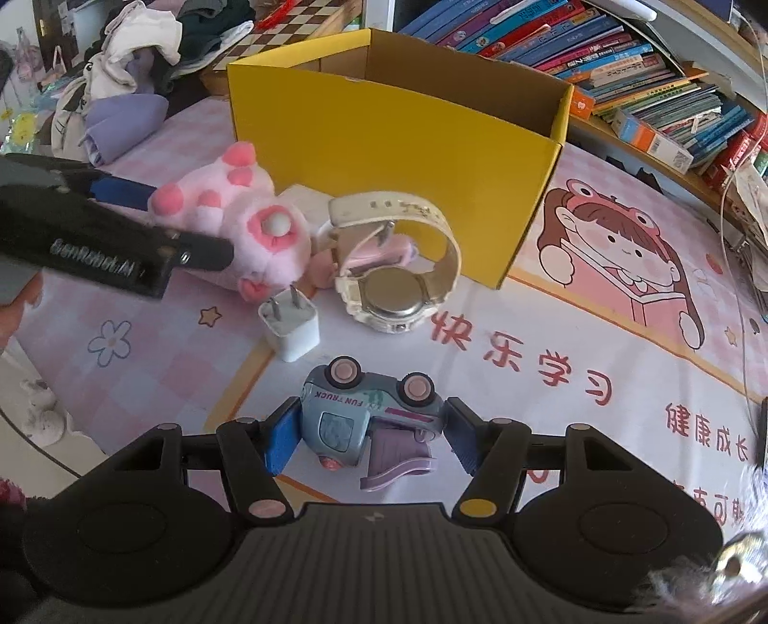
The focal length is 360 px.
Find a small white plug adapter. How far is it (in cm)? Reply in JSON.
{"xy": [289, 315], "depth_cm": 18.6}
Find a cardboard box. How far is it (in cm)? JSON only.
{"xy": [345, 113], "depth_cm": 19.5}
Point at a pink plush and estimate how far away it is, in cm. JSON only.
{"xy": [228, 198], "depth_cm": 18.3}
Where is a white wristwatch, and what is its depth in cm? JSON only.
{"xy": [390, 300], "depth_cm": 21.0}
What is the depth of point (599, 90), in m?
0.405
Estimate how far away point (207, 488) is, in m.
0.153
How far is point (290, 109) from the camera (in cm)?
21.0
